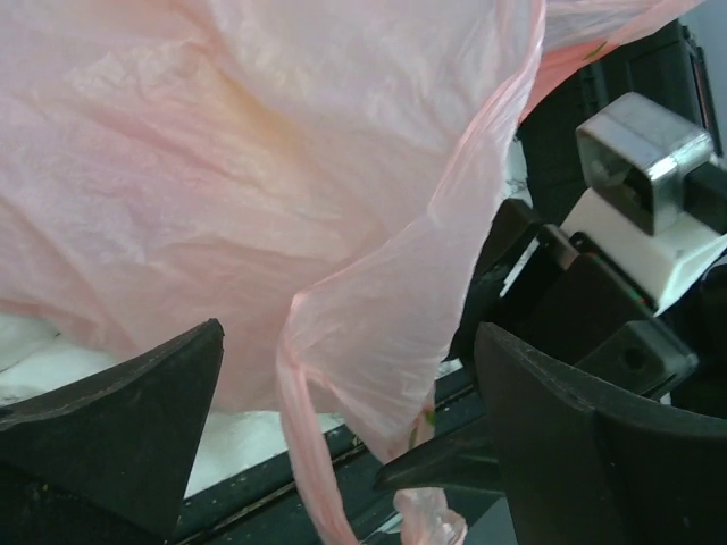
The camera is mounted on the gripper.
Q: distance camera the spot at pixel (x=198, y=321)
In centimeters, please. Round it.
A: approx. 28 cm
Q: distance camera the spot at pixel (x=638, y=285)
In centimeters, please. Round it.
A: approx. 18 cm
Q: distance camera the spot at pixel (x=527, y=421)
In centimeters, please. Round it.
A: approx. 10 cm
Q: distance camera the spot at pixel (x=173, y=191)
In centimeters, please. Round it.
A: approx. 28 cm
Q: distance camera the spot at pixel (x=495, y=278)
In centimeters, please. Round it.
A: approx. 21 cm
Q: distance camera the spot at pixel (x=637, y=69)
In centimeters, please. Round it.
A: approx. 53 cm
